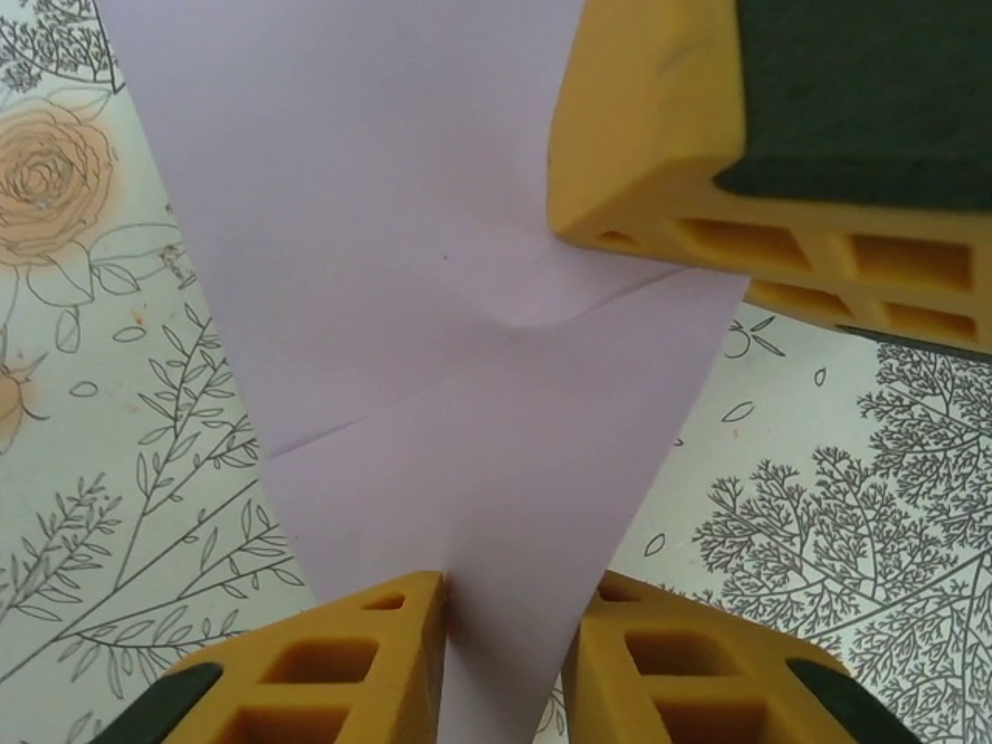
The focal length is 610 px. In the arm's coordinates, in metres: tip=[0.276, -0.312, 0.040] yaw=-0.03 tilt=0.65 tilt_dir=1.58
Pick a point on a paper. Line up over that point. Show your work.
Paper: at (388, 216)
Spot straight below the gripper: (501, 599)
Error right in the picture ≈ -0.023 m
Error up in the picture ≈ 0.073 m
Picture right, in the arm's axes = (cos(yaw), sin(yaw)) = (cos(-0.03), sin(-0.03)) = (1.000, -0.030)
Picture up, in the arm's axes = (-sin(yaw), cos(yaw)) = (0.030, 1.000)
Move = error right * picture right + error up * picture up = -0.023 * (1.000, -0.030) + 0.073 * (0.030, 1.000) = (-0.021, 0.074) m
Target = tip + move = (0.276, -0.312) + (-0.021, 0.074) = (0.255, -0.238) m
Distance to move = sqrt((-0.021)^2 + 0.074^2) = 0.077 m
Lined up to begin with (within 0.02 m)? 0.077 >= 0.02, so no
